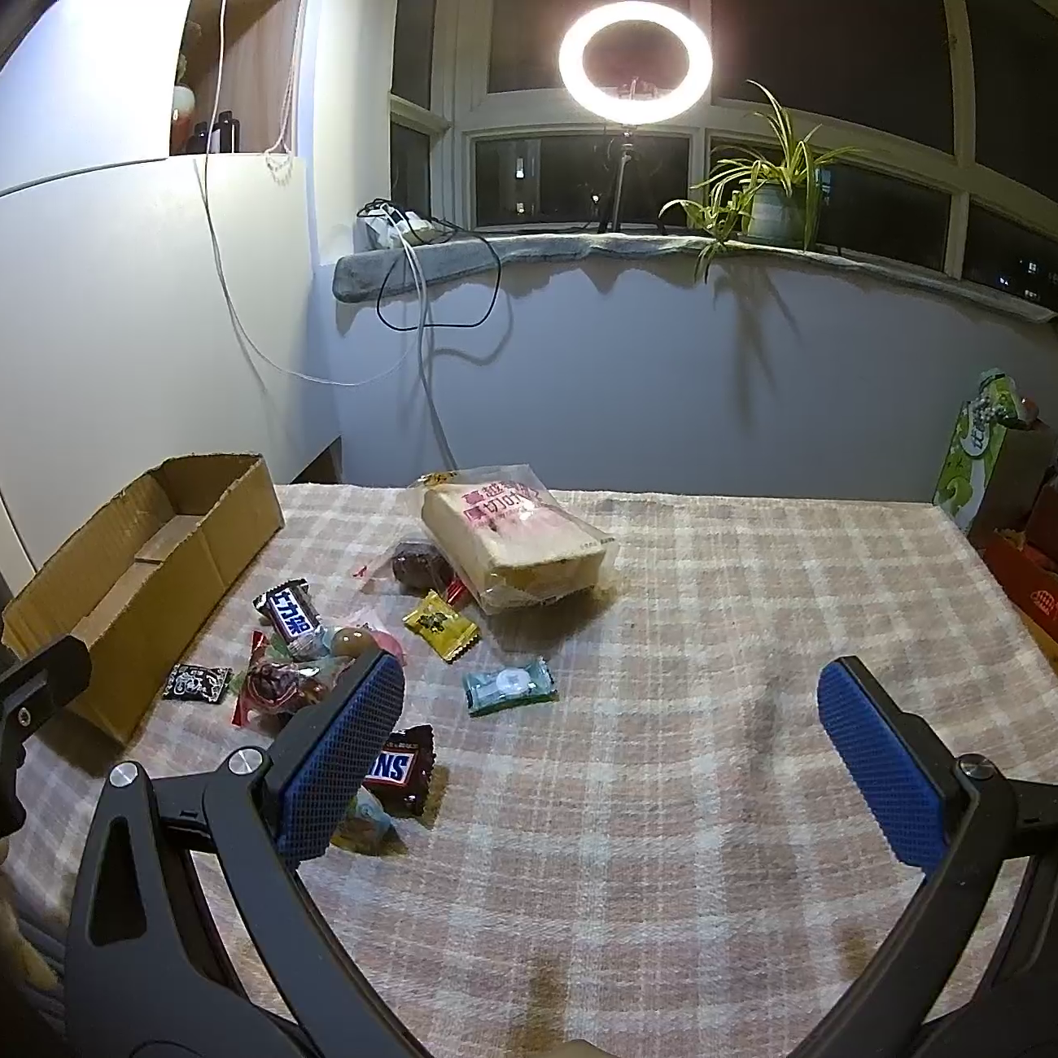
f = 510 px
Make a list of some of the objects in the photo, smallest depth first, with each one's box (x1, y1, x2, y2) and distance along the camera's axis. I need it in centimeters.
1. brown candy bar: [362, 725, 435, 816], 18.6 cm
2. red plastic snack package: [232, 631, 348, 728], 19.8 cm
3. blue wrapped candy: [463, 658, 557, 717], 25.2 cm
4. brown candy bar: [253, 579, 323, 660], 26.8 cm
5. packaged bread loaf: [419, 466, 614, 614], 27.4 cm
6. yellow wrapped candy: [404, 591, 479, 663], 27.9 cm
7. green potted plant: [660, 81, 852, 279], 60.9 cm
8. cardboard box: [936, 422, 1058, 541], 67.7 cm

